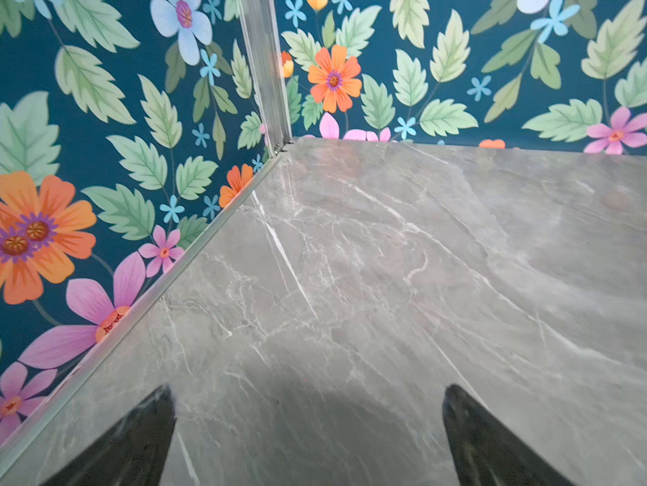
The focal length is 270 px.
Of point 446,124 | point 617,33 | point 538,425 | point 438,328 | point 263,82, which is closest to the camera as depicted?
point 538,425

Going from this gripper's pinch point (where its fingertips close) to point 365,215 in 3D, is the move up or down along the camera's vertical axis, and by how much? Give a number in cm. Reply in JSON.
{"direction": "up", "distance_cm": 7.9}

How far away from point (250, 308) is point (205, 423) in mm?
82

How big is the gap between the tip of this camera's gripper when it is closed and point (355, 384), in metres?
0.10

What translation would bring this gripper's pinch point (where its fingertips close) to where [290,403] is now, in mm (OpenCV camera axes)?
(-19, 47, 81)

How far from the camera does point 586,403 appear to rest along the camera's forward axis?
0.532 feet

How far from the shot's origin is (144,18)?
11.10 inches

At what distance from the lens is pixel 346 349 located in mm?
197

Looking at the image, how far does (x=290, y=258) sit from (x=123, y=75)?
0.808 feet

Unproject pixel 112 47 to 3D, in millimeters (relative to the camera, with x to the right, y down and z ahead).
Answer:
(-207, -179, 257)

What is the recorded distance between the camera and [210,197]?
0.40 meters

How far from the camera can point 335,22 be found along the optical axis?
1.296 ft

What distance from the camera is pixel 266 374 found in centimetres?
19.0

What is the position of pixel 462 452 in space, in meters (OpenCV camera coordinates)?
(0.042, 0.060, 0.084)

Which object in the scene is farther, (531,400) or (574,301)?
(574,301)

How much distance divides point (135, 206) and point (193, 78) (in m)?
0.18

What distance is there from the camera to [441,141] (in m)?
0.43

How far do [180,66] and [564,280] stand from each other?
44.8 centimetres

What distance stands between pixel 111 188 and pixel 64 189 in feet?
0.13

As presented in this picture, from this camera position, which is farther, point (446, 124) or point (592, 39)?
point (446, 124)

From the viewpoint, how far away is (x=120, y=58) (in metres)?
0.27

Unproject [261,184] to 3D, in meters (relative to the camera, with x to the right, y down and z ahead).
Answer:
(-0.088, -0.077, 0.376)

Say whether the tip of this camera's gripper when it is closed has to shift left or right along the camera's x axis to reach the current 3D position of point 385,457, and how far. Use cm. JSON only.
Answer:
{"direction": "right", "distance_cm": 3.8}

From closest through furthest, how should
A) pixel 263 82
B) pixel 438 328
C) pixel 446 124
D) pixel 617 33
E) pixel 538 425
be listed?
pixel 538 425 < pixel 438 328 < pixel 617 33 < pixel 446 124 < pixel 263 82

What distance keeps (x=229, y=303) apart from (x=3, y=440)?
0.704ft

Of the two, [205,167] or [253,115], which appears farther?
[253,115]

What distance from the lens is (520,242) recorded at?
0.828ft
